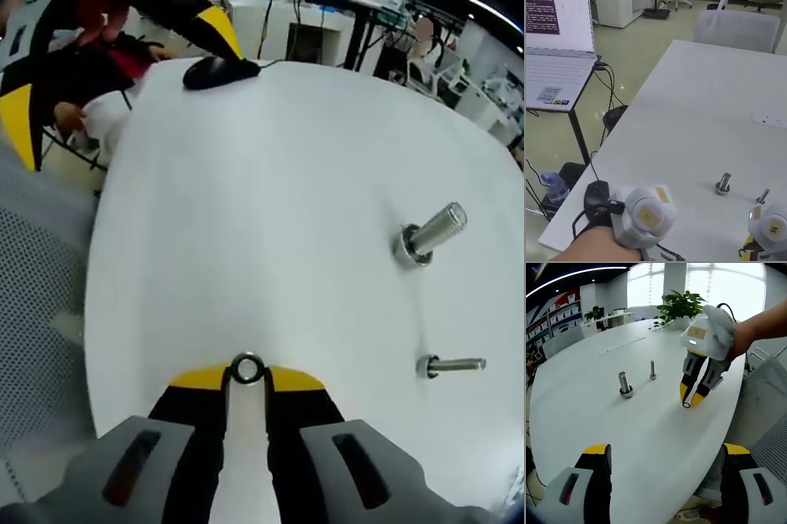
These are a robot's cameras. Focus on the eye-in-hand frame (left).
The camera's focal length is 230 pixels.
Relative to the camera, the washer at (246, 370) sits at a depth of 125 mm.
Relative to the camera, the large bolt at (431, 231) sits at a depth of 127 mm.
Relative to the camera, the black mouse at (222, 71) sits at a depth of 217 mm.
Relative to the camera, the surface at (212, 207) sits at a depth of 165 mm.
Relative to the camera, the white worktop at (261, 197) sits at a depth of 172 mm.
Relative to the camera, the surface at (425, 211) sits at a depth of 187 mm.
